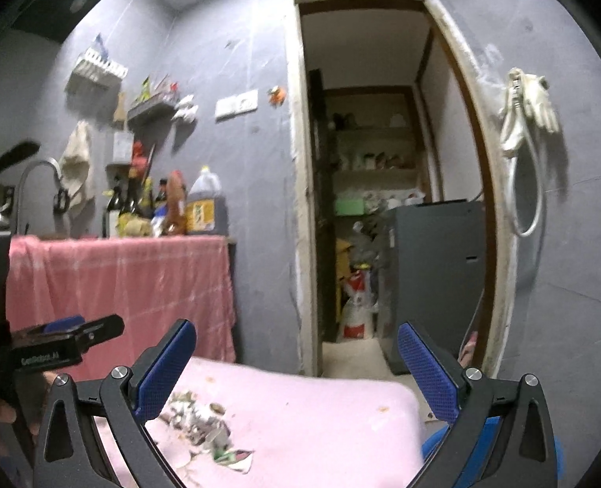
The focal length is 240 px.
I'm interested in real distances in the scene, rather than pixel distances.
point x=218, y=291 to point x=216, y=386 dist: 36.1 cm
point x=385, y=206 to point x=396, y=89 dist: 115.8 cm
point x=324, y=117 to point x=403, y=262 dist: 116.6 cm
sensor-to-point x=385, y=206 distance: 181.0 cm
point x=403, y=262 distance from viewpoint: 101.2 cm
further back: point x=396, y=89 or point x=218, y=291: point x=396, y=89
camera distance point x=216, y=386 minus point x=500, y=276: -30.1 cm
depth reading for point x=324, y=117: 156.1 cm
